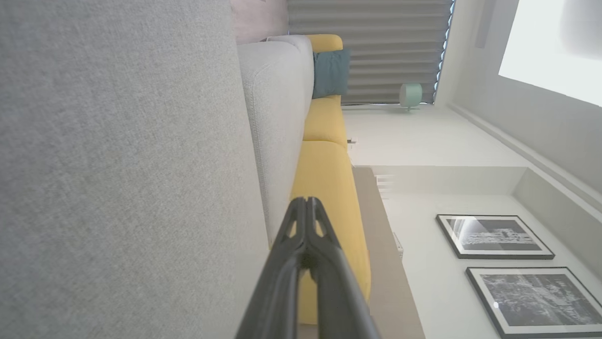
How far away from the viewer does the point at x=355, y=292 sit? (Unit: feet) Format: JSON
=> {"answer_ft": 0.2}
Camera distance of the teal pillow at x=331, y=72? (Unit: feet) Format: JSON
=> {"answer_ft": 8.7}
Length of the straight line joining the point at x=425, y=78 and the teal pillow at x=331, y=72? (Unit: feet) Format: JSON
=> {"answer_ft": 5.5}
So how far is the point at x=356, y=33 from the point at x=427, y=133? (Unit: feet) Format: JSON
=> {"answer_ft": 5.4}
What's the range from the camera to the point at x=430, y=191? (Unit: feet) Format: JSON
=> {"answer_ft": 7.0}
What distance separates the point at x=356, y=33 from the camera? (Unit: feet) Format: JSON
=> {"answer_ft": 10.8}
